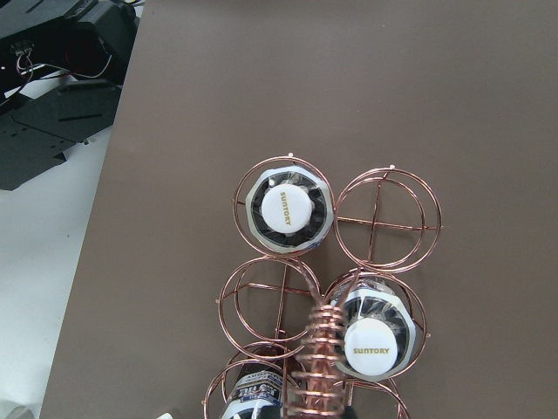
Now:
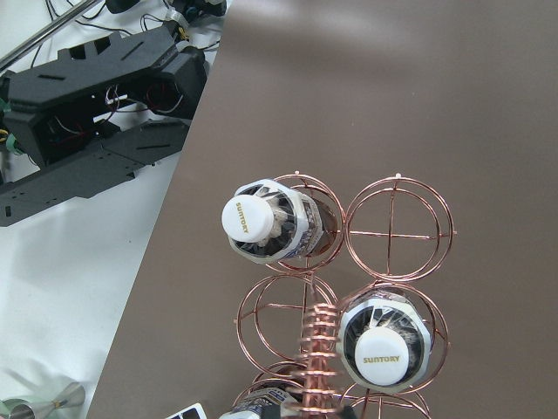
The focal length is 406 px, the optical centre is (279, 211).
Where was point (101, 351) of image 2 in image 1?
[46, 366]
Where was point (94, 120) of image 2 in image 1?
[6, 95]
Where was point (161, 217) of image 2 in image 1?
[98, 200]
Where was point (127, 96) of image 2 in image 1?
[44, 63]
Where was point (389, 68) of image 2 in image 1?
[350, 0]
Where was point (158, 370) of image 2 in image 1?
[113, 381]
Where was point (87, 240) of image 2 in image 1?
[17, 239]
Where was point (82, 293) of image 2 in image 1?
[17, 302]
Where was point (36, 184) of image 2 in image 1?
out of view
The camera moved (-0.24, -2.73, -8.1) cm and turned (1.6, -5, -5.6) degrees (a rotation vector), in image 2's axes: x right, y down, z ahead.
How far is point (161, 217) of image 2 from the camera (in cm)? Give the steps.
Same point in image 1: (98, 200)
Lens distortion: small
Without the rotation = (98, 200) rotated by (-1.6, 5, 5.6) degrees = (140, 196)
Parallax in x = 140 - 161 = -21 px
Pixels from centre = 140 - 279 = -139 px
Depth = (focal length * move right - pixels from centre * move ahead) / parallax = (406 * (-0.24) - (-139) * (-8.1)) / (-21) = (-97.44 - 1125.9) / (-21) = -1223.34 / (-21) = 58.3 cm
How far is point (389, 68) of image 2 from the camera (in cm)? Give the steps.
Same point in image 1: (350, 0)
Lens distortion: small
Without the rotation = (350, 0) rotated by (-1.6, 5, 5.6) degrees = (406, 20)
Parallax in y = 20 - 68 = -48 px
Pixels from centre = 20 - 211 = -191 px
Depth = (focal length * move down - pixels from centre * move ahead) / parallax = (406 * (-2.73) - (-191) * (-8.1)) / (-48) = (-1108.38 - 1547.1) / (-48) = -2655.48 / (-48) = 55.3 cm
